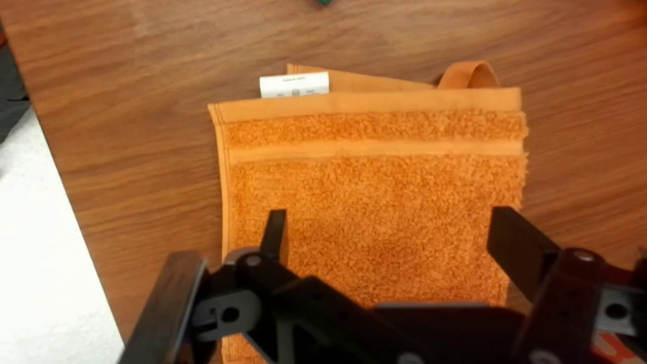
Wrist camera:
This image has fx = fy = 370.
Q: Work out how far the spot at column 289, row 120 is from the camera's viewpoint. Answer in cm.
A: 21 centimetres
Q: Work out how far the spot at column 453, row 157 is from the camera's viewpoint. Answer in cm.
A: 22 centimetres
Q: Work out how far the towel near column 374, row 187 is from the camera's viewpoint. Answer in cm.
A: 22 centimetres
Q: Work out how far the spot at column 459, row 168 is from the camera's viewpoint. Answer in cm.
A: 22 centimetres
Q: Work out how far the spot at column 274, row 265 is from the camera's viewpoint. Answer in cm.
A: 11 centimetres
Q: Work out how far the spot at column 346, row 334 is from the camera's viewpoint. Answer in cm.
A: 8 centimetres
